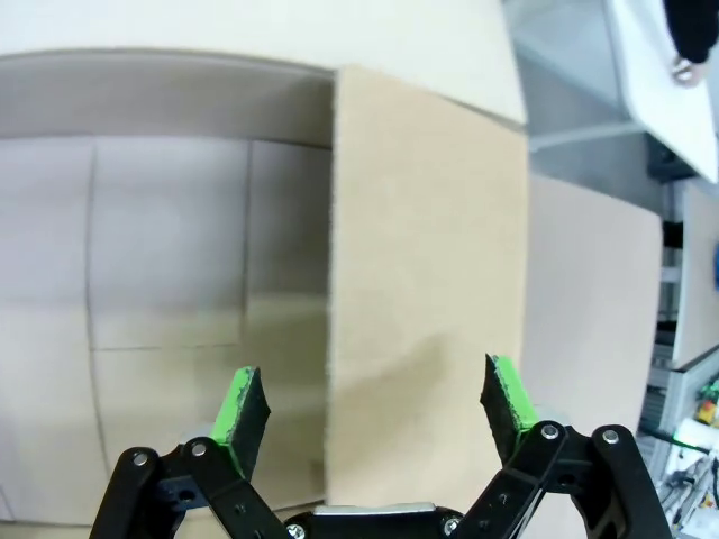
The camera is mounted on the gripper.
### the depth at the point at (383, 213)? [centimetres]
I'd estimate 14.4 cm.

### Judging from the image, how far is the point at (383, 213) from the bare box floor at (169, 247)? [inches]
Somewhere around 5.4 in.

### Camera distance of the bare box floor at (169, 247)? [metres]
Around 0.216 m.

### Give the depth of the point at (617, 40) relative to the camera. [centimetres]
The depth is 47.8 cm.

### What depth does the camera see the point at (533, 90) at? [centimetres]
Around 157.8 cm.

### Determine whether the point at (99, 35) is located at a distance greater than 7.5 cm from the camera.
yes

